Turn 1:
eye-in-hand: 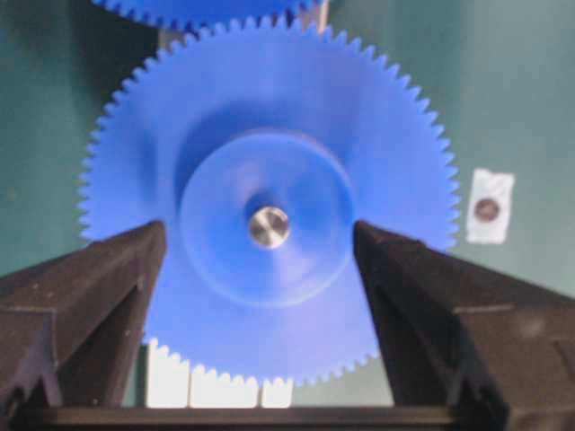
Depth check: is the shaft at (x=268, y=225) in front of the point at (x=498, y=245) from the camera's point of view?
Yep

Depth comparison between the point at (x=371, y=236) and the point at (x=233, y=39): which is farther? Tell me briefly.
Probably the point at (x=233, y=39).

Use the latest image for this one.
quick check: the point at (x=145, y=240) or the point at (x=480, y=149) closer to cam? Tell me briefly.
The point at (x=145, y=240) is nearer.

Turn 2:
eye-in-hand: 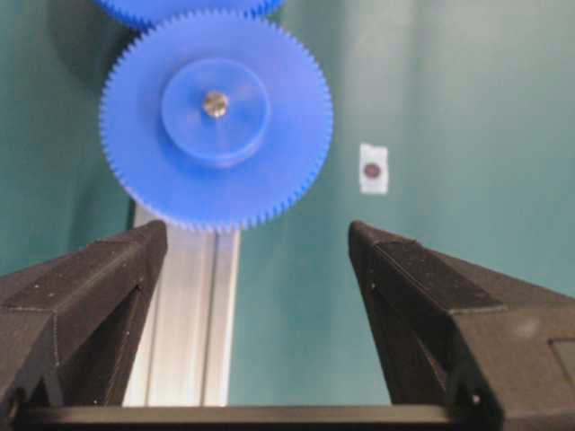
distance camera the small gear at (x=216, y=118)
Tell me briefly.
Around 11.4 inches.

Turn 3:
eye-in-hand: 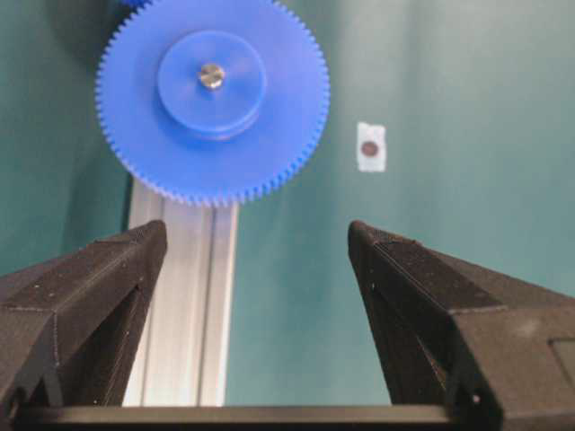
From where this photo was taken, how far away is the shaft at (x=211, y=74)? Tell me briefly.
Roughly 11.3 inches.

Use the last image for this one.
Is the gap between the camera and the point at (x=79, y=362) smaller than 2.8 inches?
Nope

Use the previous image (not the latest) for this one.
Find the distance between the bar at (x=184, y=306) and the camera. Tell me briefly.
13.2 inches, roughly.

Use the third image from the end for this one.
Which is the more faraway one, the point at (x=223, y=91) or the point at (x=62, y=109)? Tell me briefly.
Looks like the point at (x=62, y=109).

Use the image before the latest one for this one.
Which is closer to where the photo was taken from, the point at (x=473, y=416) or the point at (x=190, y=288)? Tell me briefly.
Going with the point at (x=473, y=416).

